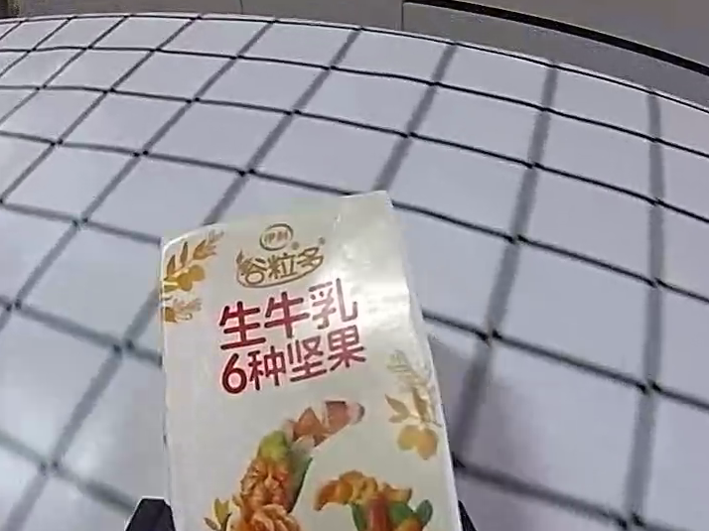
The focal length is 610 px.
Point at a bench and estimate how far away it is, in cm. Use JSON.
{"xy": [689, 320], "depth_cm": 14.8}
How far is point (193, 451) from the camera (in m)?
0.103
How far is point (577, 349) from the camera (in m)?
0.147
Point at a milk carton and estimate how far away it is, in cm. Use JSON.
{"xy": [317, 468], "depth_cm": 9.7}
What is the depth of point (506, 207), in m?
0.178
